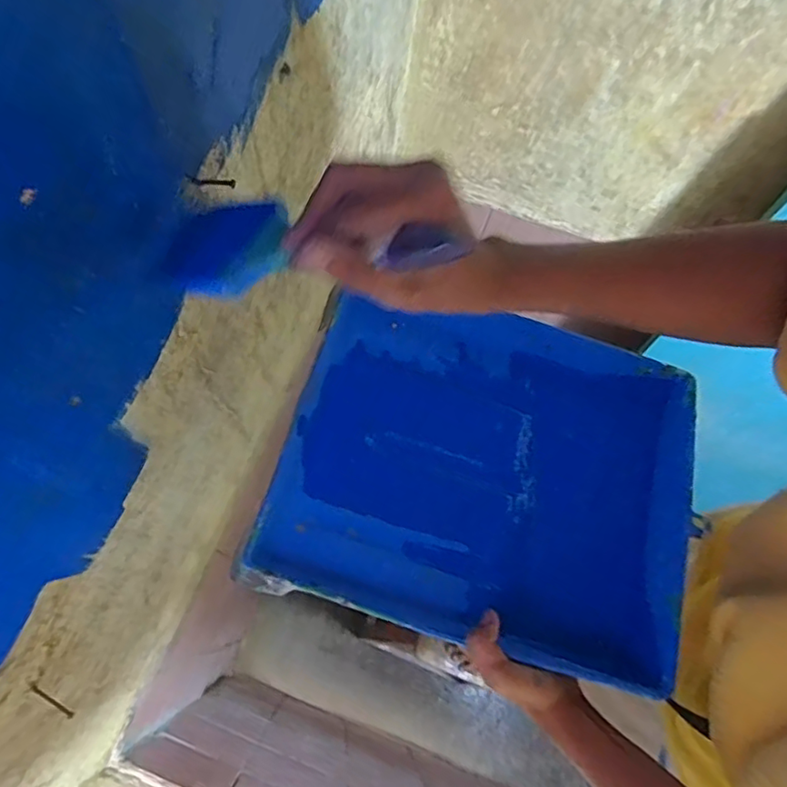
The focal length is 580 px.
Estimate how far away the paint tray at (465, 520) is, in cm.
50.4
